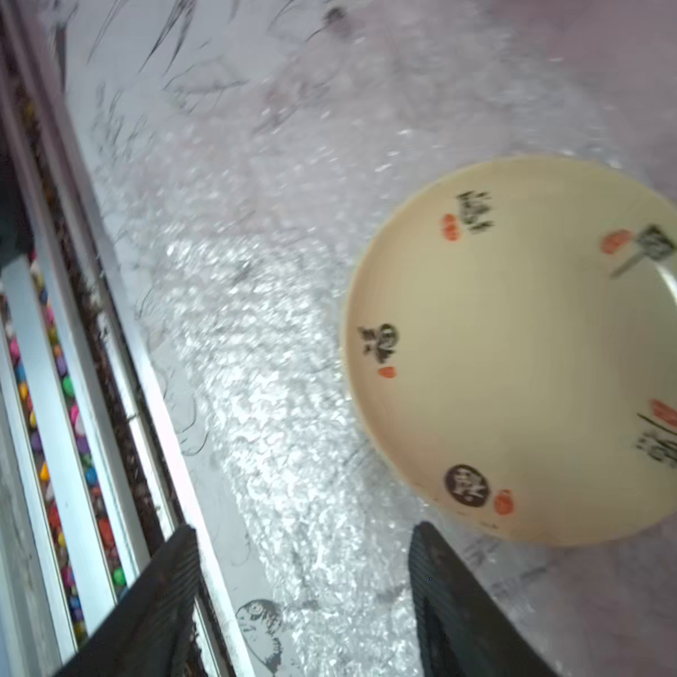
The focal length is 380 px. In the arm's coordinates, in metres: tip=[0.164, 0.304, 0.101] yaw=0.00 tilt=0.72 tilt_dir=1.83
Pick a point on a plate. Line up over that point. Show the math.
Plate: at (546, 334)
Spot straight below the gripper: (347, 491)
Offset right in the picture ≈ 0.094 m
Offset up in the picture ≈ 0.067 m
Picture right, in the arm's axes = (cos(yaw), sin(yaw)) = (cos(0.00), sin(0.00)) = (1.000, 0.000)
Picture up, in the arm's axes = (-sin(yaw), cos(yaw)) = (0.000, 1.000)
Move = offset right · picture right + offset up · picture up = 0.094 · (1.000, 0.000) + 0.067 · (0.000, 1.000) = (0.094, 0.067) m
New position = tip + move = (0.164, 0.304) + (0.094, 0.067) = (0.258, 0.371) m
Length of the move = √(0.094² + 0.067²) = 0.115 m
Lined up before the move (within 0.02 m)? 0.115 ≥ 0.02, so no
